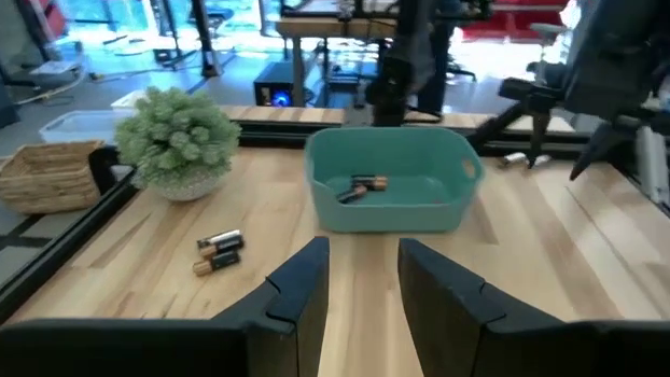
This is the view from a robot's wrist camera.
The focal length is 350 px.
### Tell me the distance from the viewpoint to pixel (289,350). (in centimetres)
5.4 cm

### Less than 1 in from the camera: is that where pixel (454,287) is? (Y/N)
N

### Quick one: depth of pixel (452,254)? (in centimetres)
39.4 cm

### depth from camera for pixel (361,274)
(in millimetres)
370 mm

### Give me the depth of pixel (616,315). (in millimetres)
325 mm

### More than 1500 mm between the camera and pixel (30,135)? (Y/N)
Y

